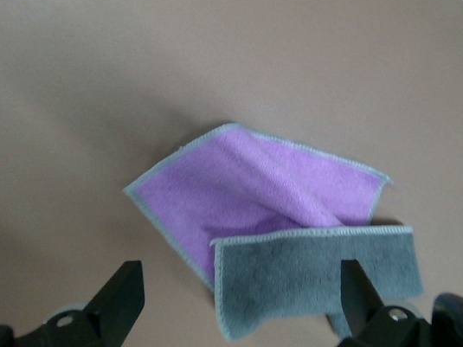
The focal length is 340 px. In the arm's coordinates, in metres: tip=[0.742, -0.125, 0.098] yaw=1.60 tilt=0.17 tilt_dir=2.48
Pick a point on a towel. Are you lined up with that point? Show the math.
Towel: at (271, 217)
Going straight down, the gripper lands at: (236, 220)
Offset right in the picture ≈ 0.026 m
Offset up in the picture ≈ 0.002 m
Picture right, in the arm's axes = (cos(yaw), sin(yaw)) = (cos(1.60), sin(1.60)) = (-0.029, 1.000)
Picture up, in the arm's axes = (-sin(yaw), cos(yaw)) = (-1.000, -0.029)
Move = offset right · picture right + offset up · picture up = 0.026 · (-0.029, 1.000) + 0.002 · (-1.000, -0.029) = (-0.003, 0.026) m
New position = tip + move = (0.742, -0.125) + (-0.003, 0.026) = (0.739, -0.099) m
Length of the move = √((-0.003)² + 0.026²) = 0.026 m
Lined up (within 0.02 m)? 0.026 ≥ 0.02, so no
